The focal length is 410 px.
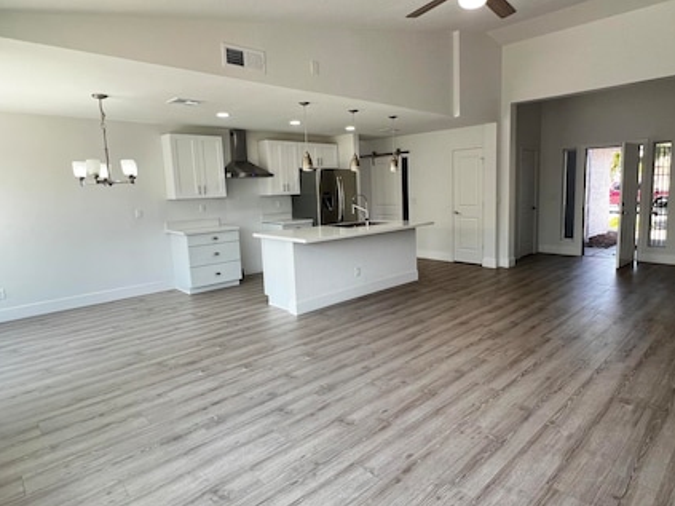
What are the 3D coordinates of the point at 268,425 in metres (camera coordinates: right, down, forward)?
(-0.41, 1.08, 2.70)

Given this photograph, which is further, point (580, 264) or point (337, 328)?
point (580, 264)

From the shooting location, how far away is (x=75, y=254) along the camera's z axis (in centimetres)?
593

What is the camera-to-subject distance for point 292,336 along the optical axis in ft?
14.0

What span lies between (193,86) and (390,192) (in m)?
5.19

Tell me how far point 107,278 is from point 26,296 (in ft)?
2.91

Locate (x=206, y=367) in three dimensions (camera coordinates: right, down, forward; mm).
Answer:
(-1068, 962, 3654)

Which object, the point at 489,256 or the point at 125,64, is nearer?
the point at 125,64

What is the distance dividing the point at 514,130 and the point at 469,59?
1511mm

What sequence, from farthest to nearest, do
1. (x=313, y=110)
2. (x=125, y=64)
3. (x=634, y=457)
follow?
1. (x=313, y=110)
2. (x=125, y=64)
3. (x=634, y=457)

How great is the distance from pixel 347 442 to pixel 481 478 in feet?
2.53

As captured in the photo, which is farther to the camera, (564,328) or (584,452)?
(564,328)

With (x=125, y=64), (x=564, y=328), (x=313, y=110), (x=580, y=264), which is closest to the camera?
(x=125, y=64)

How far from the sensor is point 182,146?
248 inches

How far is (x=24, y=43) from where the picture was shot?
290 centimetres

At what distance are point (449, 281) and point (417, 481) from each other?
435cm

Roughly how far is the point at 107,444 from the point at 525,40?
698cm

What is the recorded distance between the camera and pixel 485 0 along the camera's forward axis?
2.61 m

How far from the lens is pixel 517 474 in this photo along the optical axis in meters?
2.03

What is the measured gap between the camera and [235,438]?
102 inches

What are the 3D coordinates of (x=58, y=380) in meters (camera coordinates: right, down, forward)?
(-2.24, 1.03, 3.67)

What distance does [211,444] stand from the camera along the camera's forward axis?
2560 millimetres

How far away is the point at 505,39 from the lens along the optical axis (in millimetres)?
6055
